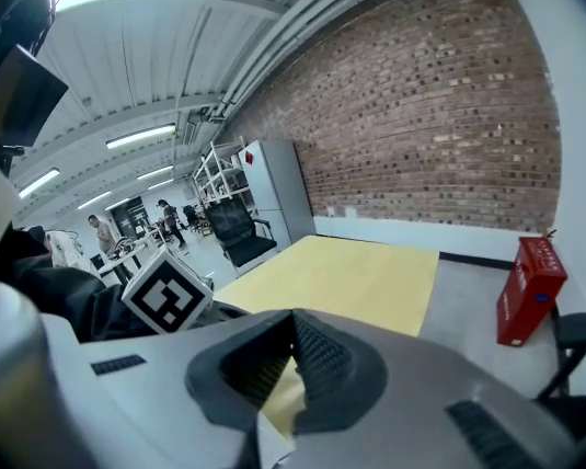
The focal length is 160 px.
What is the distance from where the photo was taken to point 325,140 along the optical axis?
5.493ft

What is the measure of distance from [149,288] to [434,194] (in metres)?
1.725

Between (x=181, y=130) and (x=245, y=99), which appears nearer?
(x=245, y=99)

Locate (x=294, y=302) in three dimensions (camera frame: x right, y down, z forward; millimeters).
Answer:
(3, 192, 447)

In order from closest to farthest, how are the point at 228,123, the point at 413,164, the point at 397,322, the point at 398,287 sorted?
the point at 397,322
the point at 398,287
the point at 413,164
the point at 228,123

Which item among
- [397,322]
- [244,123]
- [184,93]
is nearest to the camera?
[397,322]

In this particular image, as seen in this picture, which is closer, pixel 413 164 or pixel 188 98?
pixel 413 164

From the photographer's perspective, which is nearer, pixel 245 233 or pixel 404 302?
pixel 404 302

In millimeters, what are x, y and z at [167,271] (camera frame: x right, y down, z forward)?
(-107, 32, 120)

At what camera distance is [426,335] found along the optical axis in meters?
0.794

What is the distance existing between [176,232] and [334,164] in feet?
14.568

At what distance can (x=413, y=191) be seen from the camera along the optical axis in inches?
50.00

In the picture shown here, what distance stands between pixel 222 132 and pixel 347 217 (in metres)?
3.351

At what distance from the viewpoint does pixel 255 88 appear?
77.23 inches

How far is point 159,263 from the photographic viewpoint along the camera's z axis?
0.118 meters

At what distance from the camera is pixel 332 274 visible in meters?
0.514

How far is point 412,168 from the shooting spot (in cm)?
118.5

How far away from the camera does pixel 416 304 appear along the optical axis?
0.305 meters

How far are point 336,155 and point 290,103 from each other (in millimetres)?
919

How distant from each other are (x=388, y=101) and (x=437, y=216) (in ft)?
3.576

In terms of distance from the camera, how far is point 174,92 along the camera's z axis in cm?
168.1

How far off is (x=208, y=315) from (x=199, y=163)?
5.460m

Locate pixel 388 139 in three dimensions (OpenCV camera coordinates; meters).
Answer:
(0.847, -0.834, 1.217)
